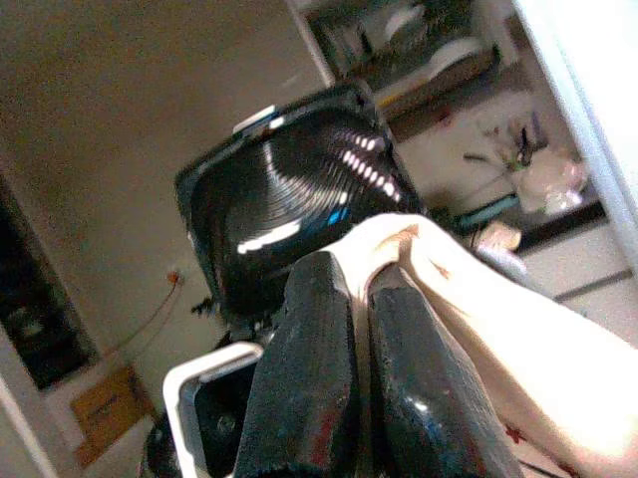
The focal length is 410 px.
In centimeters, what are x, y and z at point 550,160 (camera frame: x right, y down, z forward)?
(63.9, -19.9, 110.2)

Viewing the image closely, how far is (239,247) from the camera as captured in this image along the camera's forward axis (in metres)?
0.80

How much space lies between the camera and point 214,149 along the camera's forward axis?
819 mm

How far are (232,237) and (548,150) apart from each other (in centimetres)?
94.9

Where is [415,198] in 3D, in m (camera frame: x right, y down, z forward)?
(0.181, -0.064, 0.754)

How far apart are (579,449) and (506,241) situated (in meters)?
1.01

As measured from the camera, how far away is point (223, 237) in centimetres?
81.3

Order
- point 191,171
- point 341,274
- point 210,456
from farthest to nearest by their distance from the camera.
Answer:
1. point 191,171
2. point 210,456
3. point 341,274

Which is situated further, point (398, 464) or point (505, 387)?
point (505, 387)

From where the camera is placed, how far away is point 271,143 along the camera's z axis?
0.78 meters

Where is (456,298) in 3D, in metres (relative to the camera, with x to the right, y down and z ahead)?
(0.032, 0.015, 0.094)

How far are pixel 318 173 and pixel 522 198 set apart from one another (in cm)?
69.4

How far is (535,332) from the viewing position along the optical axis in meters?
0.09

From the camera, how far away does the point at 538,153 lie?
46.54 inches

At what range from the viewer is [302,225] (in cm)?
77.0

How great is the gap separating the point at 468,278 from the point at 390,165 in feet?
2.21

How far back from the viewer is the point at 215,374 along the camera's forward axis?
0.17 metres

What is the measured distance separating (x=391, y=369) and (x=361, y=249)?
3.4 centimetres

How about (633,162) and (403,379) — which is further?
(633,162)

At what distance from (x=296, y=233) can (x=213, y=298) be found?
230mm

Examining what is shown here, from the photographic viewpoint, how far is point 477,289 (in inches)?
3.73

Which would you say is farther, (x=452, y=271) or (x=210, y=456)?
(x=210, y=456)

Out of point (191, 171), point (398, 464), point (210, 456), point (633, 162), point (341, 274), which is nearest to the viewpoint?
point (398, 464)
